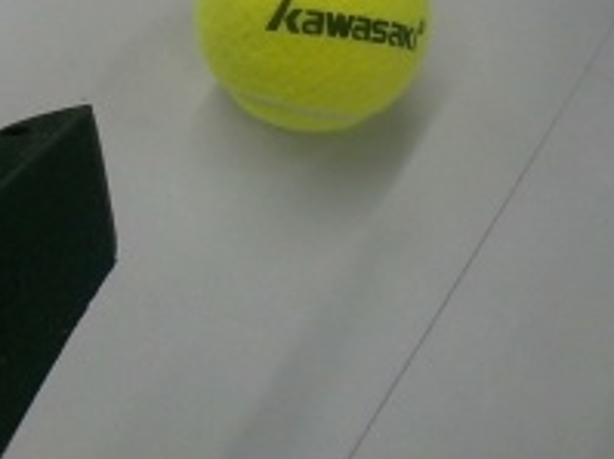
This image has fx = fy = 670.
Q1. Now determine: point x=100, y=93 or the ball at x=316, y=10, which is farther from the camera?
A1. Point x=100, y=93

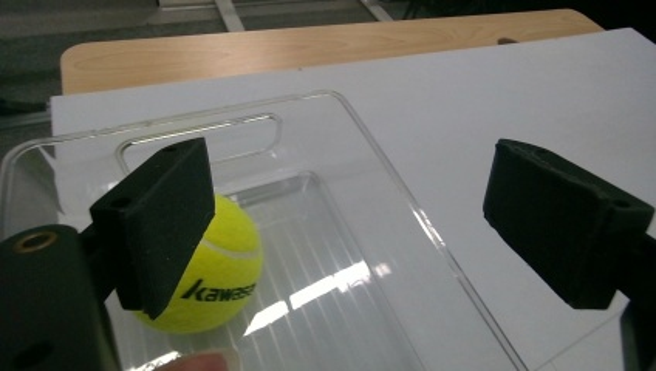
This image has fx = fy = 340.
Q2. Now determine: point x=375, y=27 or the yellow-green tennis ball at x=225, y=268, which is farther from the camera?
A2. Point x=375, y=27

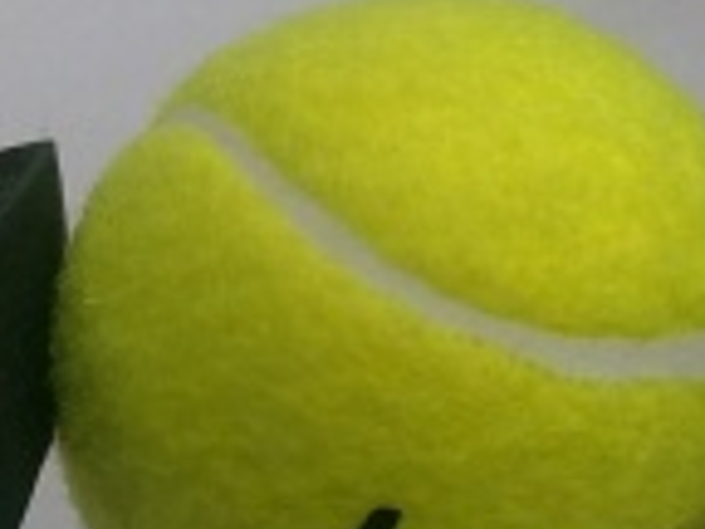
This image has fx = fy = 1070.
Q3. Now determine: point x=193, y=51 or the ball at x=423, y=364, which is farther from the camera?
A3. Point x=193, y=51

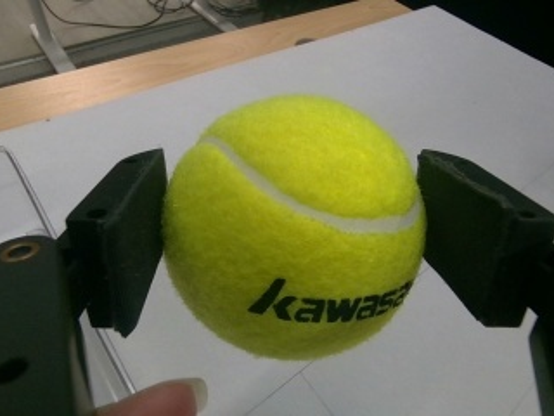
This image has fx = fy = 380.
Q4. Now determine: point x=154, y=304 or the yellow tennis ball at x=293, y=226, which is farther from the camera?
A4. Point x=154, y=304

